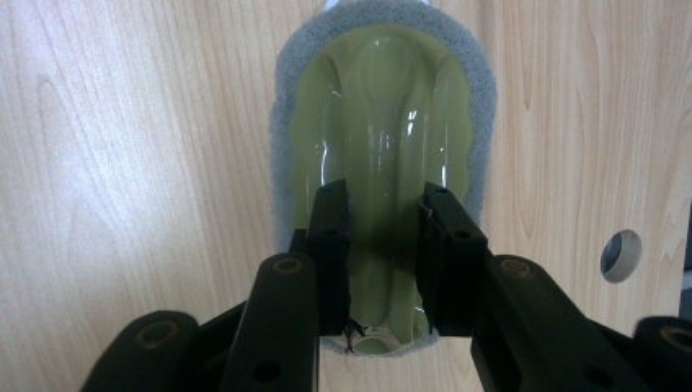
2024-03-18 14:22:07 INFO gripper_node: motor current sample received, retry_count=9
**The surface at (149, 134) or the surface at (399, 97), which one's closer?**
The surface at (399, 97) is closer to the camera.

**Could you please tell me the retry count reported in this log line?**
9

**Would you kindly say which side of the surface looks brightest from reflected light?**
The left side

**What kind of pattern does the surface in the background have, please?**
Wood grain

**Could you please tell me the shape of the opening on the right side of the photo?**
Round

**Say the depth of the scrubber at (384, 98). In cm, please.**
That's 9.3 cm.

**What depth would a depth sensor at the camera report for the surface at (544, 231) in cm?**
Somewhere near 28.0 cm.

